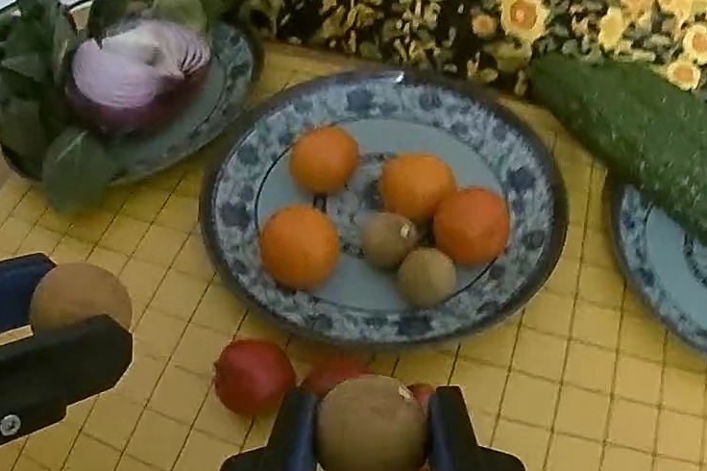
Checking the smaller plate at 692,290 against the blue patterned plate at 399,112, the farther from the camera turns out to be the blue patterned plate.
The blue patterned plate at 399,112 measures 17.5 centimeters across.
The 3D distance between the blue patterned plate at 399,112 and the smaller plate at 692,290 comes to 18.5 centimeters.
